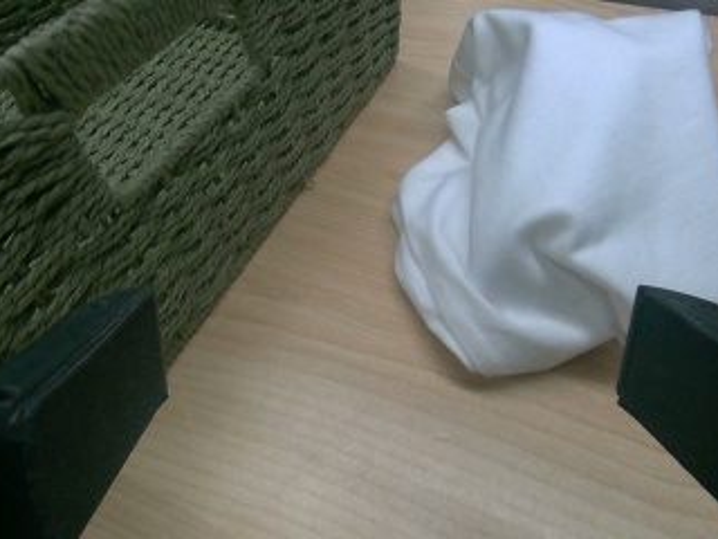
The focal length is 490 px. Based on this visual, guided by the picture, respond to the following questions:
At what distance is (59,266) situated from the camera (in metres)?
0.13

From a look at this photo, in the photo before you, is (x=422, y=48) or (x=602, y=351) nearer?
(x=602, y=351)

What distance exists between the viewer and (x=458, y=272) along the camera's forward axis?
0.584 ft

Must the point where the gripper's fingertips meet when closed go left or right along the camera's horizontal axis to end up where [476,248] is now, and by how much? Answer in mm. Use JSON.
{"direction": "right", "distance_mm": 36}

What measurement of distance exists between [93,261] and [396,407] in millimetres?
113

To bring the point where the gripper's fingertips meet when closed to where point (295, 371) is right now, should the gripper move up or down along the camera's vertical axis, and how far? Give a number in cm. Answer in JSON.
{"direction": "down", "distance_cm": 3.3}

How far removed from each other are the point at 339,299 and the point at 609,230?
0.10 meters

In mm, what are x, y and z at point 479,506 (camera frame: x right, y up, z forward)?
(39, -77, 159)

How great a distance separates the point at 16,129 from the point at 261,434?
0.12 meters

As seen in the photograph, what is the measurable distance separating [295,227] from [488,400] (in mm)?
117

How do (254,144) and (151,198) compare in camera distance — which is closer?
(151,198)

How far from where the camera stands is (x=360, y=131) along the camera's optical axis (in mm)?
281

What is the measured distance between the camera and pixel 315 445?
17.2 cm

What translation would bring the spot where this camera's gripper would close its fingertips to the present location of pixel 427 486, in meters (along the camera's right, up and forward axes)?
(0.017, -0.066, 0.051)

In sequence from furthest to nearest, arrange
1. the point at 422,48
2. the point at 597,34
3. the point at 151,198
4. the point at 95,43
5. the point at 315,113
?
the point at 422,48 → the point at 315,113 → the point at 597,34 → the point at 151,198 → the point at 95,43

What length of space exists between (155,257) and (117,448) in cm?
10.3

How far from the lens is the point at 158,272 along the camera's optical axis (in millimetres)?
170

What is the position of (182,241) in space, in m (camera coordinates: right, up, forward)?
(-0.064, 0.010, 0.176)

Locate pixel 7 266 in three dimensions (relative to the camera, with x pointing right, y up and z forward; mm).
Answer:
(-88, 1, 119)

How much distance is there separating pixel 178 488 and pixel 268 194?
12.4 cm

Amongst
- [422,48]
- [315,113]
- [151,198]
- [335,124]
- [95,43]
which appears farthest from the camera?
[422,48]

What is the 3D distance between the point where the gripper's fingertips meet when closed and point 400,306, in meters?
0.10

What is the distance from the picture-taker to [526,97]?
182 mm

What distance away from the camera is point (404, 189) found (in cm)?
22.3

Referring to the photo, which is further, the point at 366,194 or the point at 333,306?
the point at 366,194

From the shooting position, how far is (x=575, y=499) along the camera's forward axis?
0.524ft

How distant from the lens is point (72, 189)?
0.13 m
